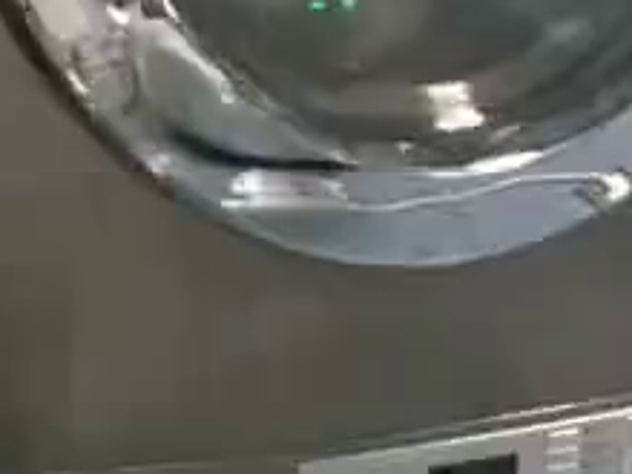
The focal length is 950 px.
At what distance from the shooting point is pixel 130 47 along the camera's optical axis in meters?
0.537

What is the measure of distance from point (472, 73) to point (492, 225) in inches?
3.92

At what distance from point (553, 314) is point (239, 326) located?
0.227 metres

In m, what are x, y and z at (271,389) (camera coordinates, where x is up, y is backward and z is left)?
(-0.106, -0.653, 0.032)

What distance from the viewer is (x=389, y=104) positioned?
61.2cm

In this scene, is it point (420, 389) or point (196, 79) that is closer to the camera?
point (196, 79)

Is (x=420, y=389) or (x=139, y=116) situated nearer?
(x=139, y=116)

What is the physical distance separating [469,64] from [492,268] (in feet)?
0.458

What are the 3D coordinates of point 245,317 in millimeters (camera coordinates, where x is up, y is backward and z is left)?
(-54, -631, 48)

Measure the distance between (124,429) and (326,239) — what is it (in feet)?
0.639

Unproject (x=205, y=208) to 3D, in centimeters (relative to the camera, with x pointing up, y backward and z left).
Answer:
(1.7, -57.1, 6.7)

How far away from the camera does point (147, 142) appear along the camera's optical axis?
1.812 feet

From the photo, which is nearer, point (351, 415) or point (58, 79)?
point (58, 79)

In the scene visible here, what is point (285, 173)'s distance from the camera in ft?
1.873

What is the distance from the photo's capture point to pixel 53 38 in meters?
0.529

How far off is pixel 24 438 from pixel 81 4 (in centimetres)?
29.4

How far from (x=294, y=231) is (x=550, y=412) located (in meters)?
0.263

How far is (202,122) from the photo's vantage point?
55.4 centimetres

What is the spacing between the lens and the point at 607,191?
0.631 m

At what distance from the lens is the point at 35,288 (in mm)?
593

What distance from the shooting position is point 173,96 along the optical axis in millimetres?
548
